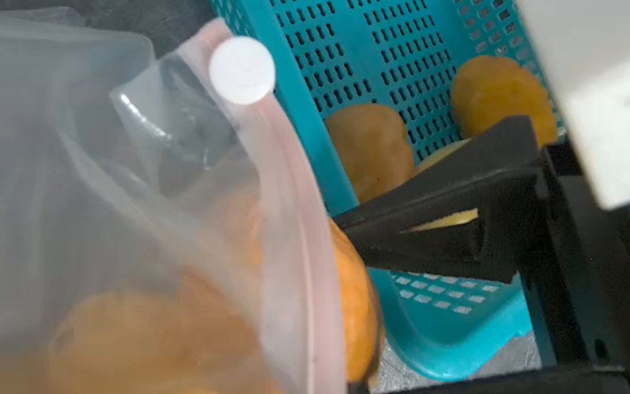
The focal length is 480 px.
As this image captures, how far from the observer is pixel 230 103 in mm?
111

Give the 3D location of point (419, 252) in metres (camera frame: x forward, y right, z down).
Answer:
(0.175, 0.038, 0.018)

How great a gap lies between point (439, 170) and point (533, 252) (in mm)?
50

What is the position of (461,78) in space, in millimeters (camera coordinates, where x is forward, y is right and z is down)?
(345, 110, -83)

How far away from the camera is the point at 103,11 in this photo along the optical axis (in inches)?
10.77

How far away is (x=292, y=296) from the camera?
88 millimetres

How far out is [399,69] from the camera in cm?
35.8

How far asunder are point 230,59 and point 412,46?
0.944 ft

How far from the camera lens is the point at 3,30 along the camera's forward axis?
25.1 cm

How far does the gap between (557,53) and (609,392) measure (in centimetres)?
7.2

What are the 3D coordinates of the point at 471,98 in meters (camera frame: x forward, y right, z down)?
(0.334, 0.113, -0.067)

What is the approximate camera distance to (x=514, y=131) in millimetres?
145

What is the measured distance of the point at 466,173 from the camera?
0.478 ft

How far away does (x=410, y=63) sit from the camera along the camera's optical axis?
1.184 feet

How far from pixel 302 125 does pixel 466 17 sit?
0.251 m

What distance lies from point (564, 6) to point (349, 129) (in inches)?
8.04

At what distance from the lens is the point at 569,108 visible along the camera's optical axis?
0.063 meters

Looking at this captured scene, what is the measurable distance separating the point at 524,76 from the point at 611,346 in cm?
25.6
